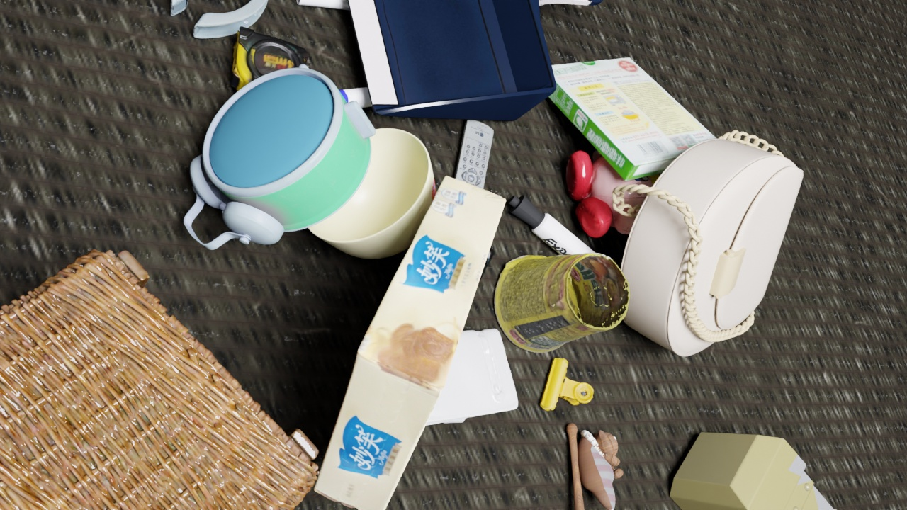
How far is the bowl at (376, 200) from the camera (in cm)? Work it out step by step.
Edge pixels: (422, 141), (345, 253)
Actual size: about 11.8 cm
Apparent size = sqrt((422 - 345)^2 + (253 - 141)^2) = 136 px
Focal length: about 650 px
Distance = focal length * actual size / apparent size = 650 * 11.8 / 136 = 56.4 cm
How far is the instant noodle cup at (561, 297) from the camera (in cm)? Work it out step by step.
Edge pixels: (493, 301), (628, 301)
Actual size: about 12.7 cm
Apparent size = 628 - 493 = 135 px
Distance = focal length * actual size / apparent size = 650 * 12.7 / 135 = 61.1 cm
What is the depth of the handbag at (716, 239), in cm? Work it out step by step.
Edge pixels: (704, 142), (704, 350)
Actual size: about 21.1 cm
Apparent size = 350 - 142 = 208 px
Distance = focal length * actual size / apparent size = 650 * 21.1 / 208 = 65.9 cm
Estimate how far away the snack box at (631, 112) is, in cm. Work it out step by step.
Edge pixels: (555, 64), (666, 168)
Actual size: about 16.3 cm
Apparent size = sqrt((666 - 555)^2 + (168 - 64)^2) = 152 px
Distance = focal length * actual size / apparent size = 650 * 16.3 / 152 = 69.7 cm
